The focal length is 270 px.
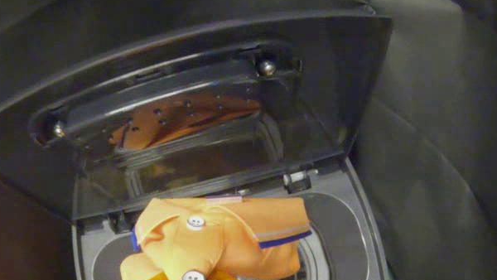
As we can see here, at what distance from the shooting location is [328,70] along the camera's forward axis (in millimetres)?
191

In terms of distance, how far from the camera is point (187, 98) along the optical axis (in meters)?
0.17

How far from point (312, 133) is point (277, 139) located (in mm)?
38

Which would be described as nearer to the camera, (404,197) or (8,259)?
(8,259)

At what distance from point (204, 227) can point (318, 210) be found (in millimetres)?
188

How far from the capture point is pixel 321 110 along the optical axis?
228 millimetres

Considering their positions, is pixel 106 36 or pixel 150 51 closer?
pixel 150 51

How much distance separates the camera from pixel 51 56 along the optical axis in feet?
1.40

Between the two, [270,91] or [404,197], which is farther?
[404,197]

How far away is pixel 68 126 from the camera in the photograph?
0.508ft

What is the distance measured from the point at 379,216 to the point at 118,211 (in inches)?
31.51

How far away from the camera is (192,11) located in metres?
0.53

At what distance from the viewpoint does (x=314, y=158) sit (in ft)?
0.96

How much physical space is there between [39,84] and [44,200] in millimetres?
180

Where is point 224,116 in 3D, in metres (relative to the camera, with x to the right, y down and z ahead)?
(-0.017, -0.020, 0.195)

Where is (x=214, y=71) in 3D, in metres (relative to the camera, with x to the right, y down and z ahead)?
(-0.020, -0.049, 0.162)

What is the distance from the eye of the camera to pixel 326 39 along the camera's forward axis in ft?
0.55
